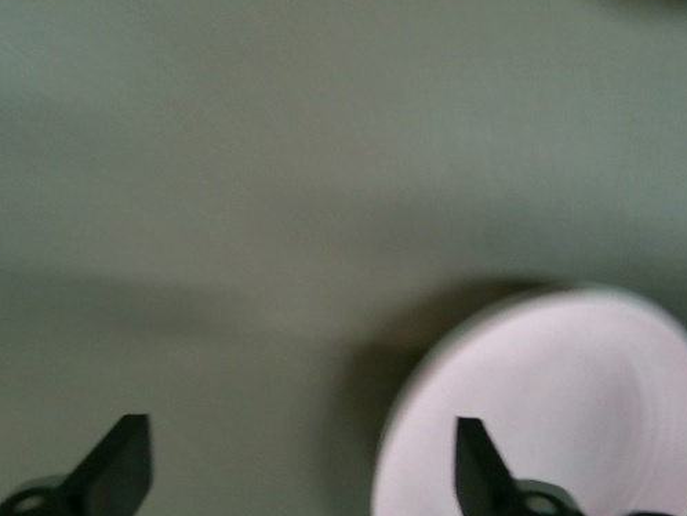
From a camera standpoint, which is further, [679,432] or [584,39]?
[679,432]

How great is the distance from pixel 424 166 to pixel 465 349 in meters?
0.094

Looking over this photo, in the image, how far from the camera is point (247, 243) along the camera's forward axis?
0.859 ft

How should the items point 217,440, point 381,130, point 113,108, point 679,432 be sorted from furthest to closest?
point 679,432, point 217,440, point 381,130, point 113,108

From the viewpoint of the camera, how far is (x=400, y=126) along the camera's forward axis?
0.262m

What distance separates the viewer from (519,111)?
0.270 metres

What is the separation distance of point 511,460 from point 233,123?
230mm

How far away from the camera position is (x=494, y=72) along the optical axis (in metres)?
0.264

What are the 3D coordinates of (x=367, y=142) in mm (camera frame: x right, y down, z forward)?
(12, -56, 261)

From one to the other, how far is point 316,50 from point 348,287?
0.382 ft

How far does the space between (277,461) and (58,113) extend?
8.08 inches

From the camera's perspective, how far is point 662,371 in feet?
0.954

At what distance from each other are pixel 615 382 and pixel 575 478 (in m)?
0.060

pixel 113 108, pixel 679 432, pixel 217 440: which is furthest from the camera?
pixel 679 432

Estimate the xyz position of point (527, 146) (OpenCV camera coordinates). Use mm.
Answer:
(95, -57, 275)

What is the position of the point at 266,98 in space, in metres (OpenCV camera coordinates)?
(-0.036, -0.075, 0.248)

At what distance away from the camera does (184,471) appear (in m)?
0.283

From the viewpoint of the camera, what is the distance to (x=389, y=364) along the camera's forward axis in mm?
288

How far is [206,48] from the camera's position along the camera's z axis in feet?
0.784

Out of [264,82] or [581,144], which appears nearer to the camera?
[264,82]

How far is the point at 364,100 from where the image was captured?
256 millimetres

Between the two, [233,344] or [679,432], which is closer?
[233,344]

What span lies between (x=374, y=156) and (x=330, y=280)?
66 millimetres
